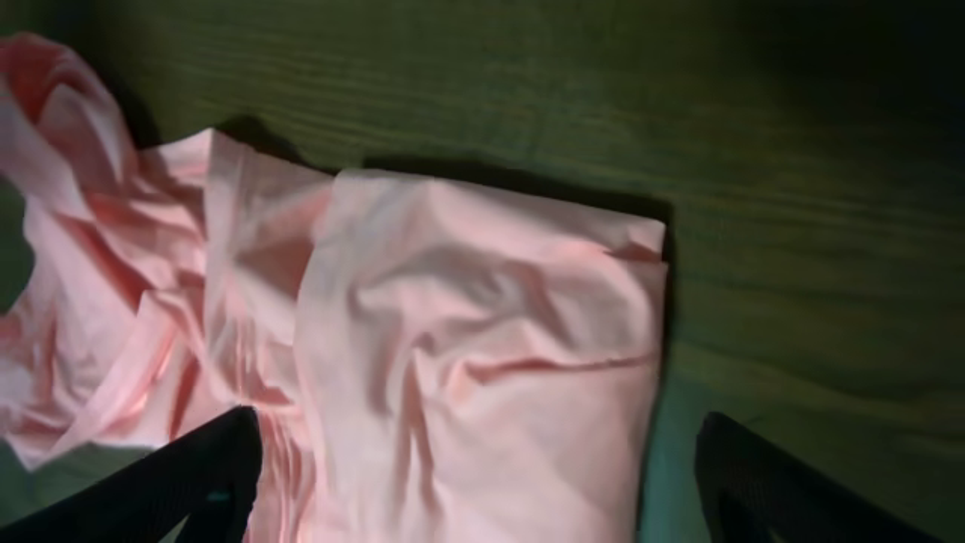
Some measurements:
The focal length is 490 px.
Input: How far must I translate sideways so my jaws align with the pink cloth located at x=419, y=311? [cm] Answer in JSON. Use signs: + is right.
Output: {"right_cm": -3}
Input: From this vantage point, how far off is the pink cloth? [cm] Answer in JSON.
Output: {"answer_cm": 22}
